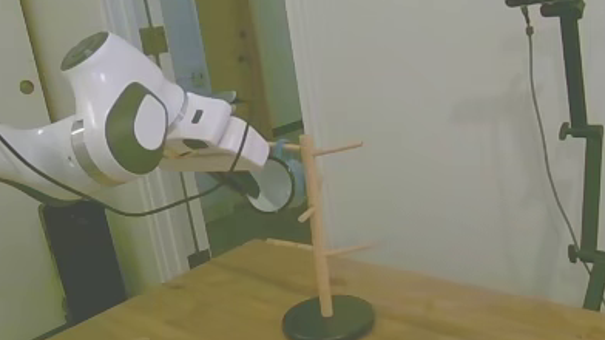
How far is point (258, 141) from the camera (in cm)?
81.1
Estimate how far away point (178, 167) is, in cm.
89.8
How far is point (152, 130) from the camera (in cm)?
69.1
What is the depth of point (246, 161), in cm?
81.5
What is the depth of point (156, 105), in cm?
70.8
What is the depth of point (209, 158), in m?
0.839
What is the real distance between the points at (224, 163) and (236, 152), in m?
0.061
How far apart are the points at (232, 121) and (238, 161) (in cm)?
6.1
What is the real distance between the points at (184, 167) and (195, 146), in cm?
12.5
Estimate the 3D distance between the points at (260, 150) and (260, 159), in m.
0.012
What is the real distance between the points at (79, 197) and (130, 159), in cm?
10.5
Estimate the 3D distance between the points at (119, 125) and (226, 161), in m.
0.196
